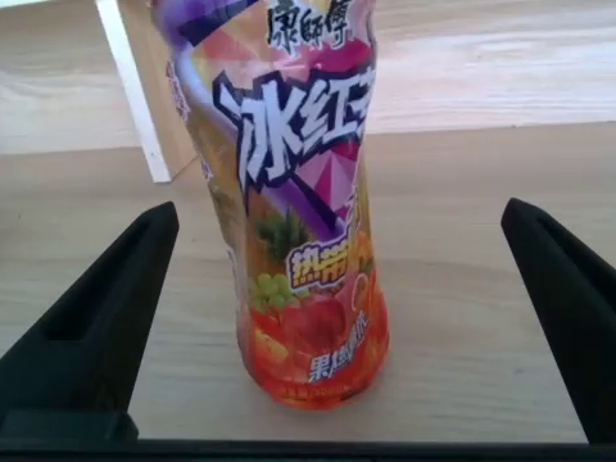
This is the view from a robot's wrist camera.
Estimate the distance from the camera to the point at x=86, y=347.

About 0.073 m.

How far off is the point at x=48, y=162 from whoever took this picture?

About 0.462 m.

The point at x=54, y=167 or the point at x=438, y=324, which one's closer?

The point at x=438, y=324.

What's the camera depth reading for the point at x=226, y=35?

About 0.091 m.

